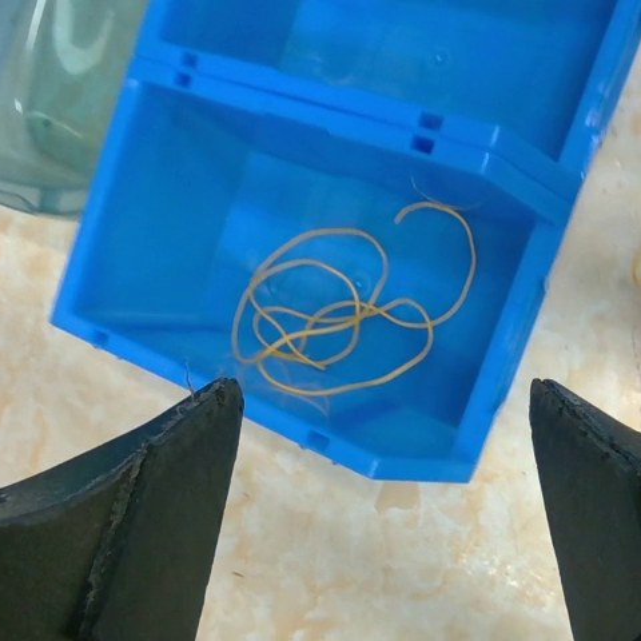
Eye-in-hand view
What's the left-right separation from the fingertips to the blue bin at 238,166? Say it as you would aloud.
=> Left one hundred one millimetres.
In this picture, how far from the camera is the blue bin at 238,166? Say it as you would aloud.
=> Three hundred ninety-eight millimetres.
